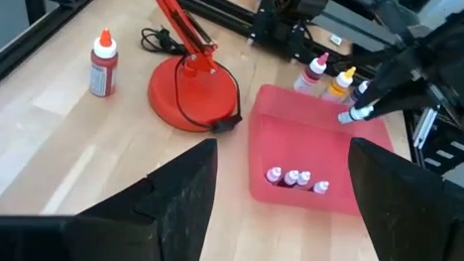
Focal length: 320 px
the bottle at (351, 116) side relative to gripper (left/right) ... Right
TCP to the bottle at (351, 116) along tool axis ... 26.0 cm
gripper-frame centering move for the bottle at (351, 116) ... 10.2 cm right, 9.9 cm down
